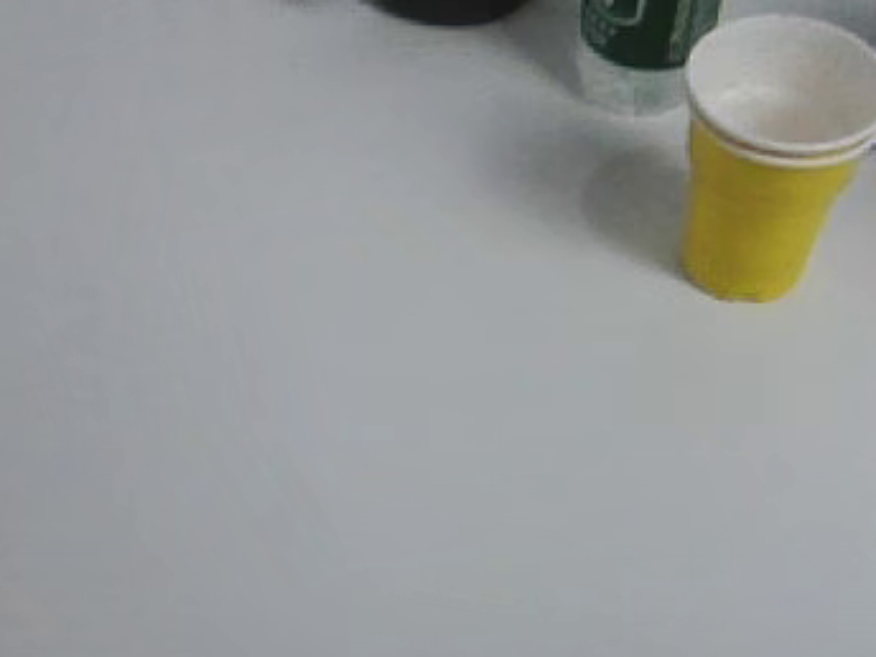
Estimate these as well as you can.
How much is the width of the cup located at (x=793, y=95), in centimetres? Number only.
5.7
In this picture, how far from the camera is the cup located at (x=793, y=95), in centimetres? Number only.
46.6
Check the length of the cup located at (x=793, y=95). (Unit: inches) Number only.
3.8
